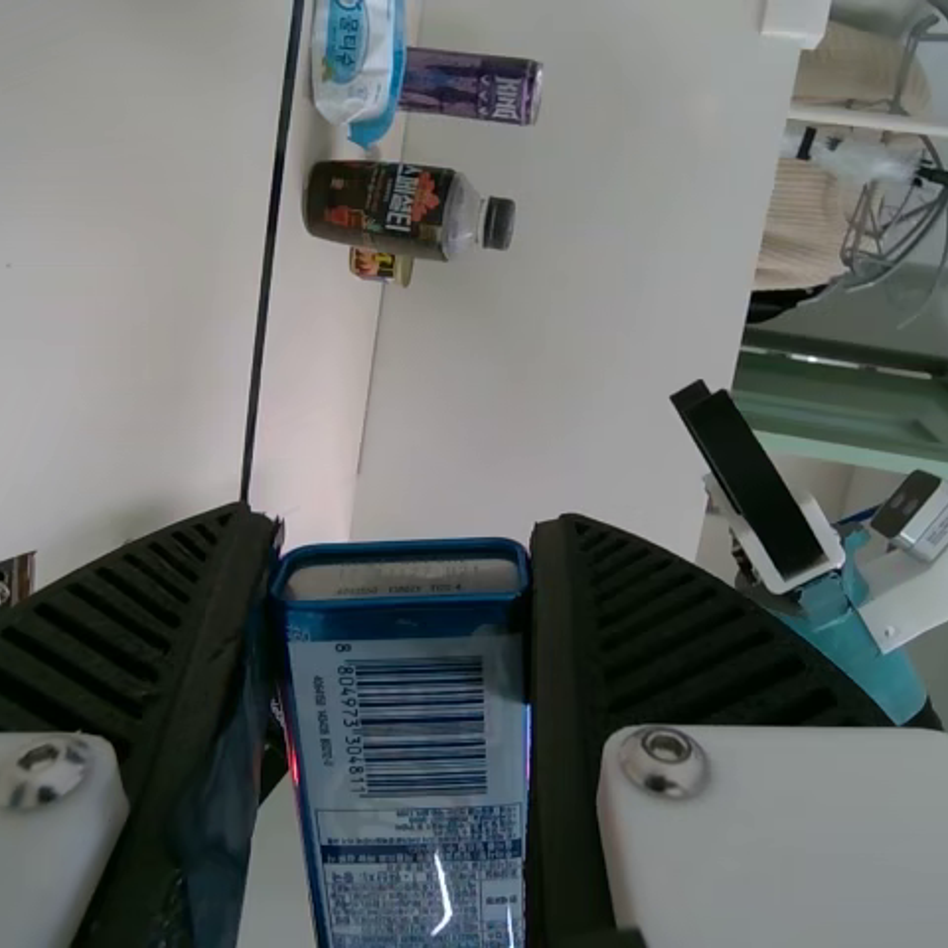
Looking at the picture, what's the actual width of the printed barcode located at 421,706?
Answer:
0.018 metres
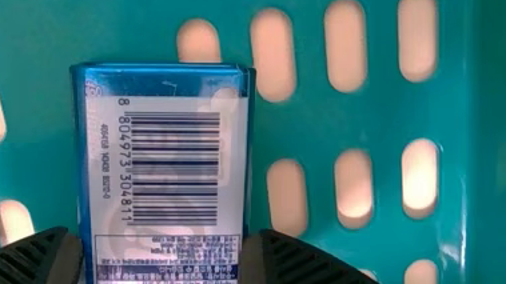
Looking at the picture, what's the actual width of the barcode located at 176,143?
Answer:
0.019 metres
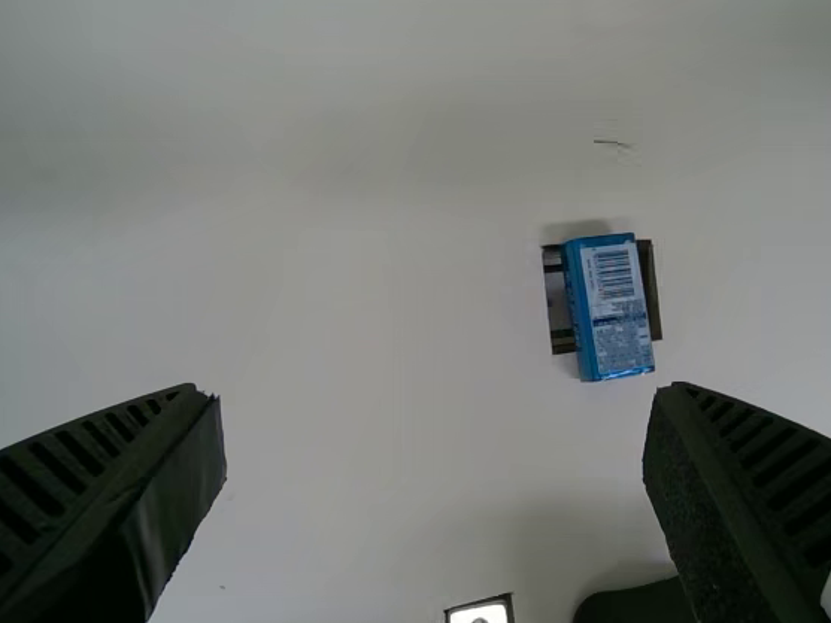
Looking at the picture, what's the actual width of the blue box located at 601,267?
Answer:
0.040 metres
